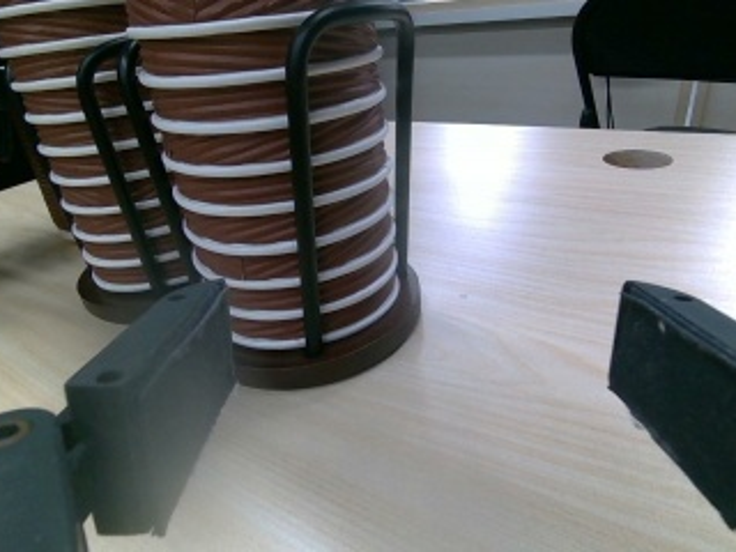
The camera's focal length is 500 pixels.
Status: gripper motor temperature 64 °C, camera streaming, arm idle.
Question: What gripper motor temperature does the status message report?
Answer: The status message reports a gripper motor temperature of 64 °C.

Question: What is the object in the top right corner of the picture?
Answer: It is a black chair, only partly in view.

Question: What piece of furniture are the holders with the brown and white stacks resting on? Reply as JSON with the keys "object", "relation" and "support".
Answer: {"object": "holders with brown and white stacks", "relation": "on", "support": "table"}

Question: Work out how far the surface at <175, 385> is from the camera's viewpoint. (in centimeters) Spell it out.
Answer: Eight centimetres.

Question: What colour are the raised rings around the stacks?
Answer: White

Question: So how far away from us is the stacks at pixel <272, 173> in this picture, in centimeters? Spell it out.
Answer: Sixteen centimetres.

